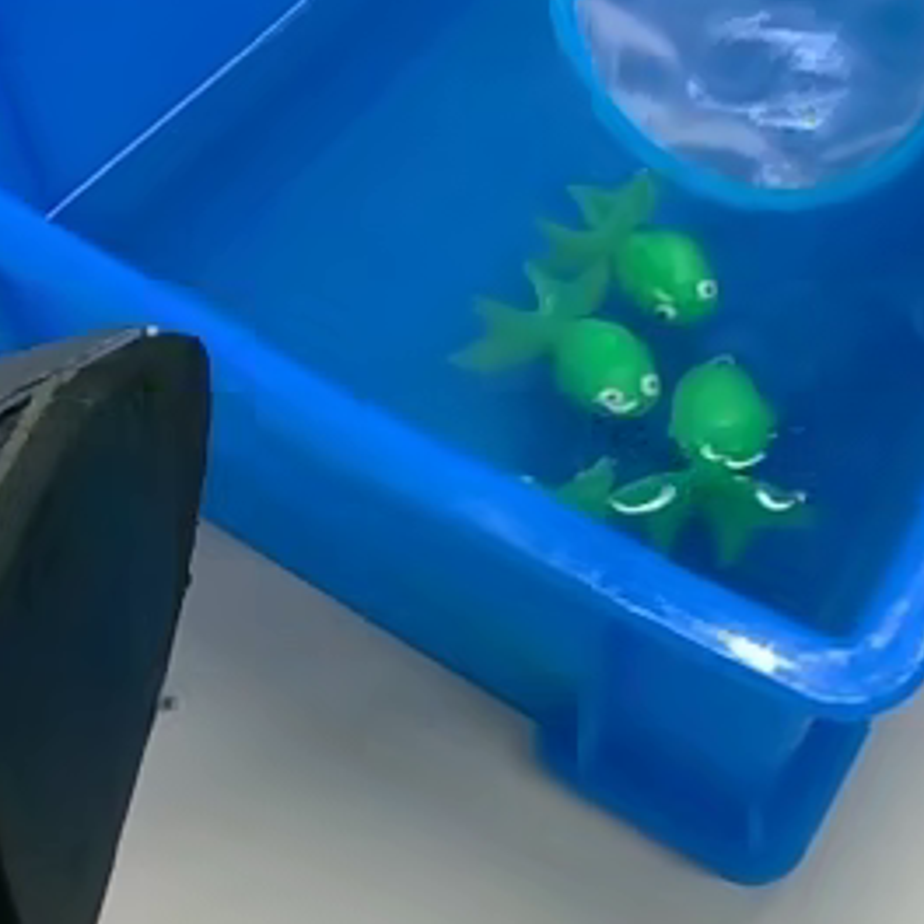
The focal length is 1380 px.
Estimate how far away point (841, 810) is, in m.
0.23
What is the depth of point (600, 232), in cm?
25.6
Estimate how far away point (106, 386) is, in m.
0.08
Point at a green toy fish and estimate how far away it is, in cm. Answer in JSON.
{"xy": [603, 369], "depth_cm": 23.6}
